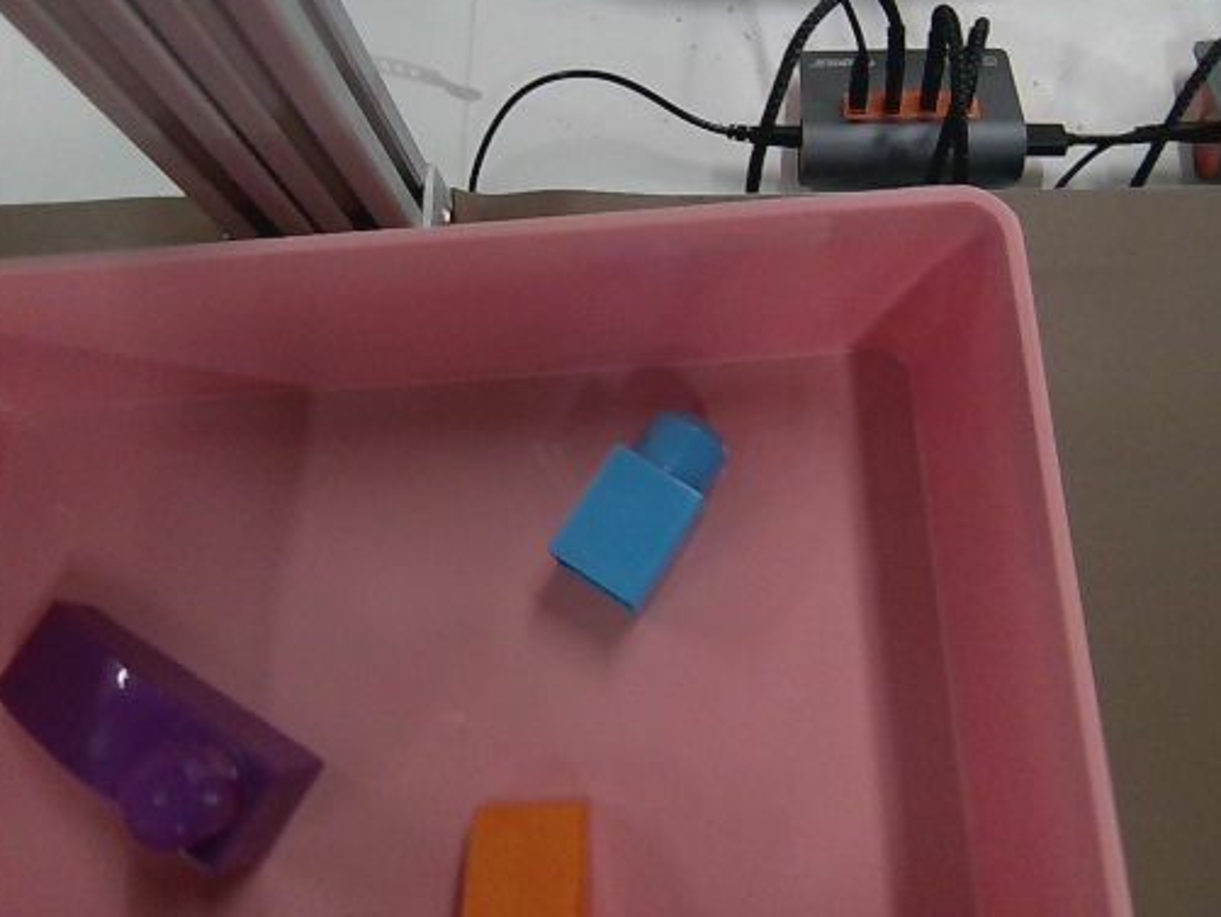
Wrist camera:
[request] Turn the photo upside down with a half-turn. Is the orange block @ (529, 850) then to the left or right of the purple block @ (203, 782)?
A) left
B) right
[reply] A
[request] If the goal is to get the purple block @ (203, 782) nearer the photo's vertical midline, should I tap its right or left side?
A) right
B) left
[reply] B
